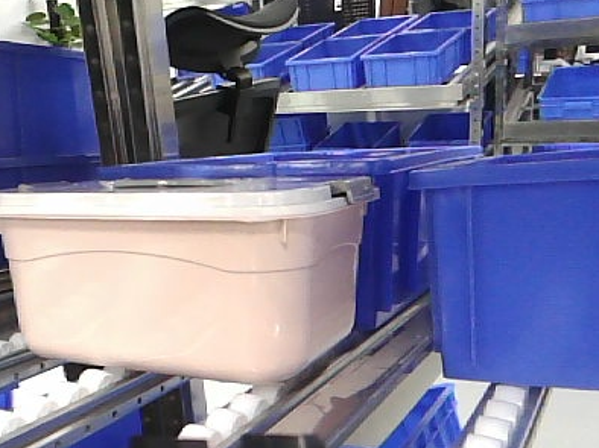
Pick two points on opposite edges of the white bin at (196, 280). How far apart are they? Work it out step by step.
Actual size ≈ 30.1 cm
Edges: (12, 280), (356, 280)
Apparent size = 356 - 12 = 344 px
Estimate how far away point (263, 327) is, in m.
0.569
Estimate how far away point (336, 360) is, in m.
0.621
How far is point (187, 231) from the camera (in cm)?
56.7
